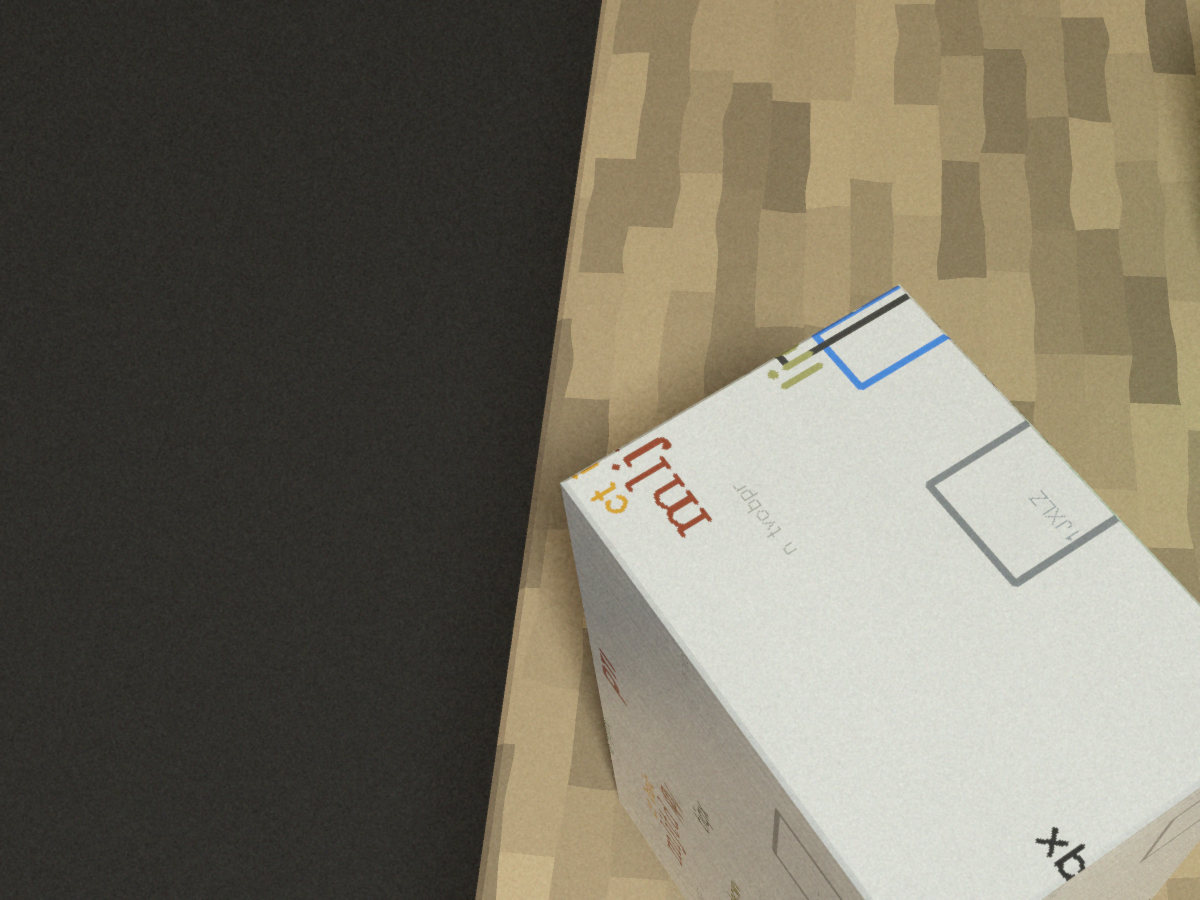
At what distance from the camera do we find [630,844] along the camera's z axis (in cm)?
39.6

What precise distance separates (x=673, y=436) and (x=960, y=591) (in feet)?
0.171

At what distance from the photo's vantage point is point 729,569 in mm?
252

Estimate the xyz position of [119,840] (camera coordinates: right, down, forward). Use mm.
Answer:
(-329, 268, 1113)

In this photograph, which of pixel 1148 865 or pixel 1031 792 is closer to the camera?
pixel 1031 792

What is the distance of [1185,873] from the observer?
15.07 inches

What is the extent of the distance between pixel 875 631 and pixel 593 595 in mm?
61

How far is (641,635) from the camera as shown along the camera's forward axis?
0.883ft

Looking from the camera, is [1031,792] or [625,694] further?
[625,694]

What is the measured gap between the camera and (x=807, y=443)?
0.263m

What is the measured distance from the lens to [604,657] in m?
0.312

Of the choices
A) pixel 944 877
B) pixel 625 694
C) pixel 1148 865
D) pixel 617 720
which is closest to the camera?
pixel 944 877

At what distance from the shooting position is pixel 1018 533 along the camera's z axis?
0.252 meters

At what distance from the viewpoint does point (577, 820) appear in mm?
400

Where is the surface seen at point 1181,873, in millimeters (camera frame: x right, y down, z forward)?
(137, 100, 383)

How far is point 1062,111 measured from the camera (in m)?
0.503

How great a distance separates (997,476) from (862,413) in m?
0.024

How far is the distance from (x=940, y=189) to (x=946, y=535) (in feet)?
0.854

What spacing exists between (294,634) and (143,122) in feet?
1.762

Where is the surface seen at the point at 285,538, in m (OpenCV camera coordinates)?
(-0.237, 0.067, 1.224)

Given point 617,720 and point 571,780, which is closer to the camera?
point 617,720

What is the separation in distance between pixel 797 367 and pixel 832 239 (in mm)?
223

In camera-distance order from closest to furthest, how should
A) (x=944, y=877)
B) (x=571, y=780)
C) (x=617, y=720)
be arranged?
(x=944, y=877), (x=617, y=720), (x=571, y=780)
